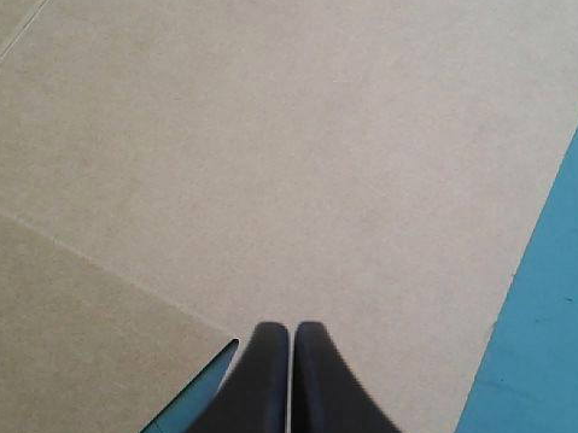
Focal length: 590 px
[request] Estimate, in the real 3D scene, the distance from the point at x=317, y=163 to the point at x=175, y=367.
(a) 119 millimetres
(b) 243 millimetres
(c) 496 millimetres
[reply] (a)
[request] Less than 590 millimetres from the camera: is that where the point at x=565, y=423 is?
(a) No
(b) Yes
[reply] (b)
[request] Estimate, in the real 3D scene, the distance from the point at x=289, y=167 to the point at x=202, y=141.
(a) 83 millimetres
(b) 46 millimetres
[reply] (b)
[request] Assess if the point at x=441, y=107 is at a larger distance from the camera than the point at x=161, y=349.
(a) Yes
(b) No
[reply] (a)
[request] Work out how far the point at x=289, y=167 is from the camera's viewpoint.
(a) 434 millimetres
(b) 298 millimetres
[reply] (b)
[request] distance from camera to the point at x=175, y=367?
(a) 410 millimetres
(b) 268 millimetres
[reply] (b)
